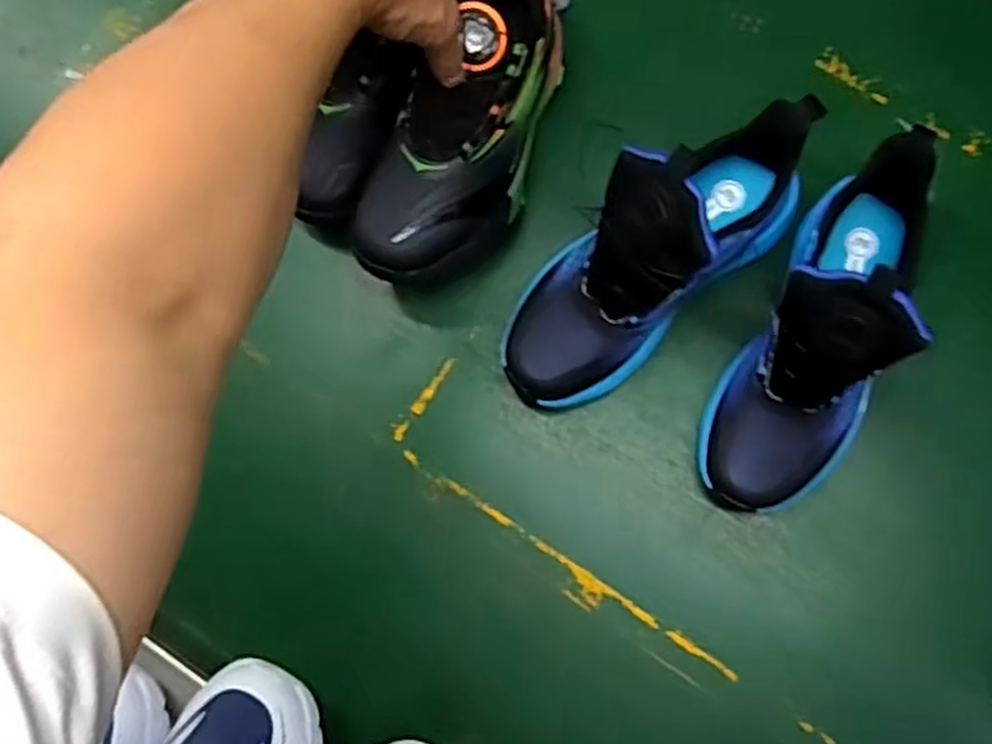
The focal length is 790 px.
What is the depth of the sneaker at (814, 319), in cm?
50.7
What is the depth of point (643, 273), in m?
0.473
